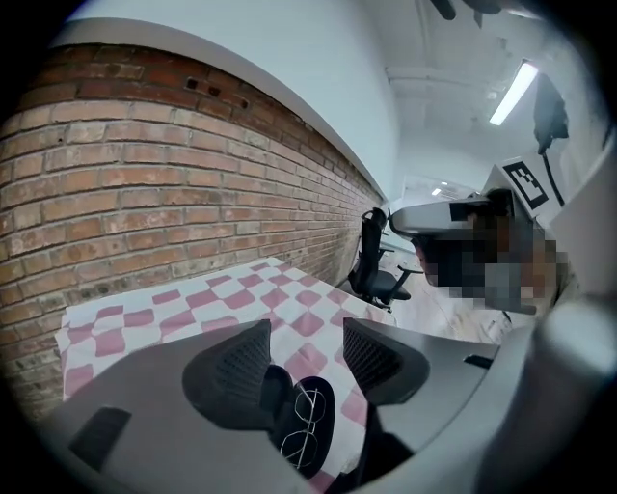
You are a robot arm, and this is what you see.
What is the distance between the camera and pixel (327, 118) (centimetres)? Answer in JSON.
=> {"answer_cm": 50.8}
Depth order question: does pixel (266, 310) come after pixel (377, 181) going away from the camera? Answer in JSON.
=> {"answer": false}
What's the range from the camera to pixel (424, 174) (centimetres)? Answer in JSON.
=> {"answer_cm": 209.3}
